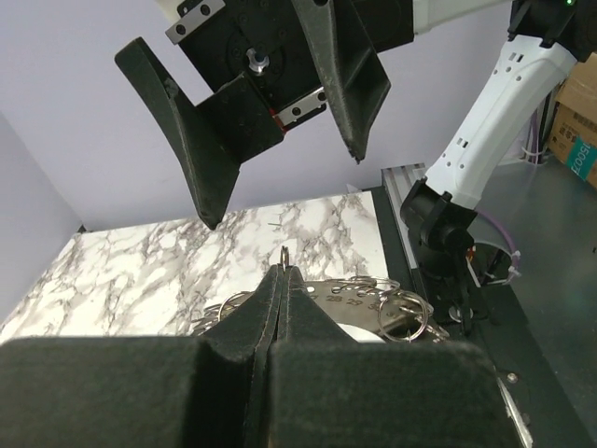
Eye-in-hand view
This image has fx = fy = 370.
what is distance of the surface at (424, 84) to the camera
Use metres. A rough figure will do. 0.68 m
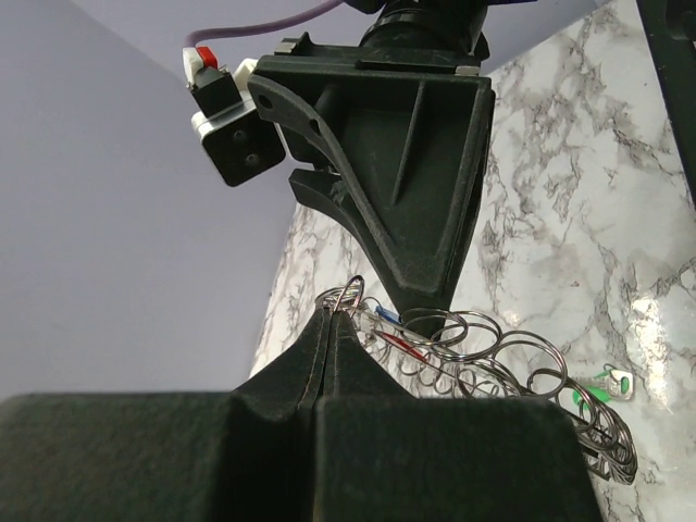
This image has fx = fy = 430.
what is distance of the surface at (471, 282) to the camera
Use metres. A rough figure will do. 0.53 m
